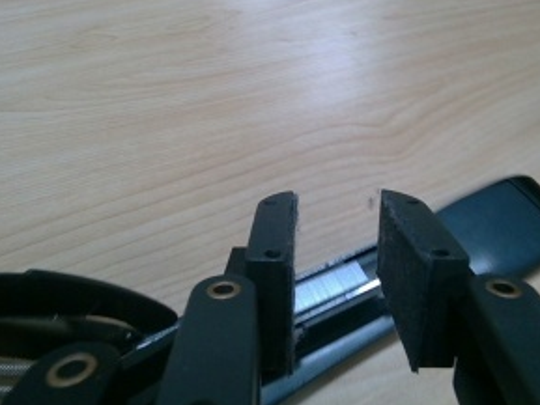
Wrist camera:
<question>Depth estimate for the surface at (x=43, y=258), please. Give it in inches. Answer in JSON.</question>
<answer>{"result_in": 8}</answer>
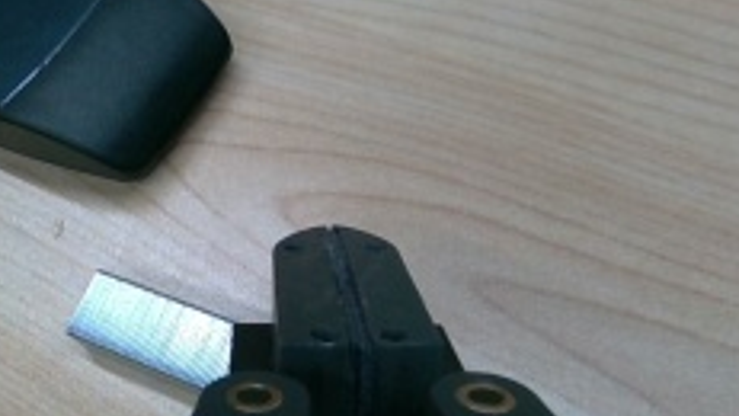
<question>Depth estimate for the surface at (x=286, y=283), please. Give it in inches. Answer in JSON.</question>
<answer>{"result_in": 3}</answer>
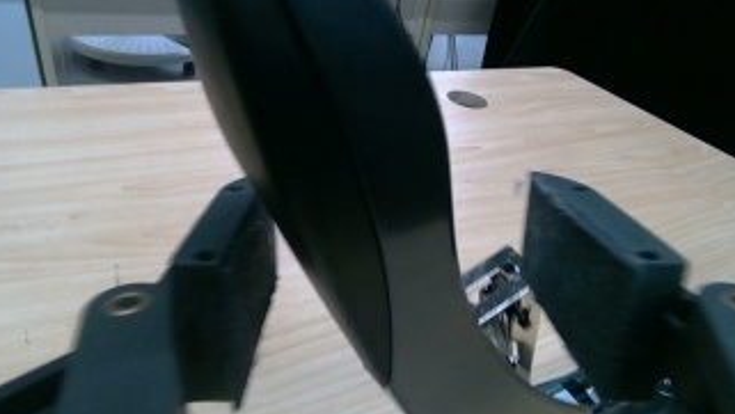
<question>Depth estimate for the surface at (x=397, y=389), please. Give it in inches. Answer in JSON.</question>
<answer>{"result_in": 3}</answer>
